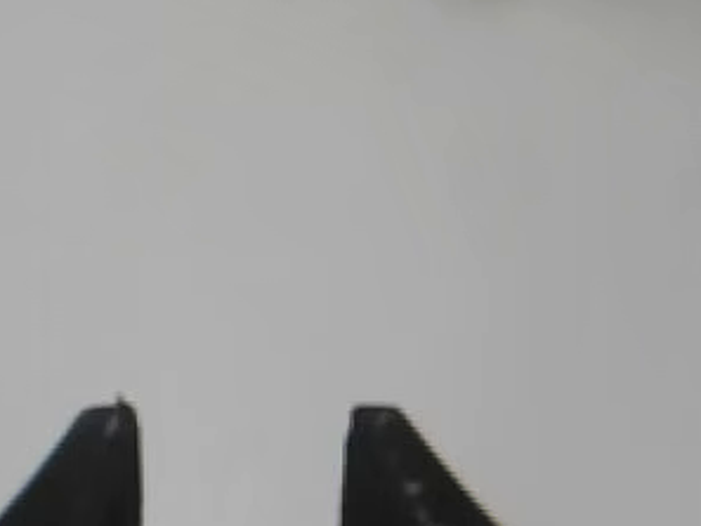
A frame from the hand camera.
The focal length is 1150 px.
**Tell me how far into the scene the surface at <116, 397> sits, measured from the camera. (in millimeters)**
Maybe 382 mm.

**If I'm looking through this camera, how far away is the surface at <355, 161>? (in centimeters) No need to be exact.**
Estimated at 45 cm.

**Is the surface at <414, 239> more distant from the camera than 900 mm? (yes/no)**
No.

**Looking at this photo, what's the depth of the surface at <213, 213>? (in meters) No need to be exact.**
The surface at <213, 213> sits about 0.43 m away.

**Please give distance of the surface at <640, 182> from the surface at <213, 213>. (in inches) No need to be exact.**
It's about 6 in.

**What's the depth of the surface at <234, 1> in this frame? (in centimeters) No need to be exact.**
50 cm, roughly.

